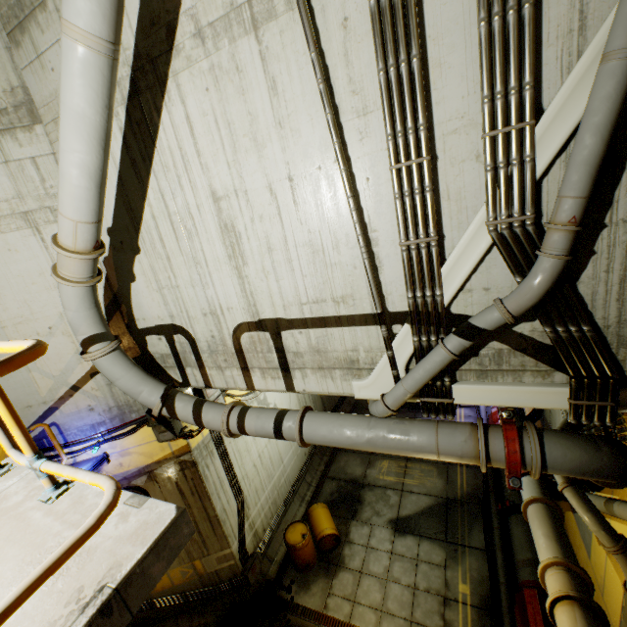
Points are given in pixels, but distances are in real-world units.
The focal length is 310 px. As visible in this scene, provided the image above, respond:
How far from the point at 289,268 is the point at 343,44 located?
2618mm

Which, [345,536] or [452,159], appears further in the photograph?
[345,536]

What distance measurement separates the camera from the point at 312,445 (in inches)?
518

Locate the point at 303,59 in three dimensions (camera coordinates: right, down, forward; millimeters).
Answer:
(-116, -2860, 3527)

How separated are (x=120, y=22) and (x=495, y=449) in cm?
624

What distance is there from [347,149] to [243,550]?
1036 cm

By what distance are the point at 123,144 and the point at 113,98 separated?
147 cm

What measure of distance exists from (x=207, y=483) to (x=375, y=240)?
740 centimetres

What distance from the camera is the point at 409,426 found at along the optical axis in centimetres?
427

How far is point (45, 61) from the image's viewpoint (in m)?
4.89

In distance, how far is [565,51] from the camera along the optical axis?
2730mm

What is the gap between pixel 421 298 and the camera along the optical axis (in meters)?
3.85

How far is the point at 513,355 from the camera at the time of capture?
12.5 feet

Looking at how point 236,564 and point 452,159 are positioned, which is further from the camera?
point 236,564

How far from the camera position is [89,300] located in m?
5.01

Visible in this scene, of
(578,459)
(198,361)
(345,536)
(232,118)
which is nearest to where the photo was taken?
(578,459)

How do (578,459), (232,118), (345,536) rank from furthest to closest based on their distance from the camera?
(345,536) → (232,118) → (578,459)

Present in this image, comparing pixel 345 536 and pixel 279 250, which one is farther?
pixel 345 536

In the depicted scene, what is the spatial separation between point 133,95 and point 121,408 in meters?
5.99

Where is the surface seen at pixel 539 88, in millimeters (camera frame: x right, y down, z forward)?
(2074, -2065, 2879)

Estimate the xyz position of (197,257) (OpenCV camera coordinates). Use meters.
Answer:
(-1.91, -0.93, 5.15)

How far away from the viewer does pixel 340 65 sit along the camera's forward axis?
3.41m

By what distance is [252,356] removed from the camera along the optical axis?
5.49 meters
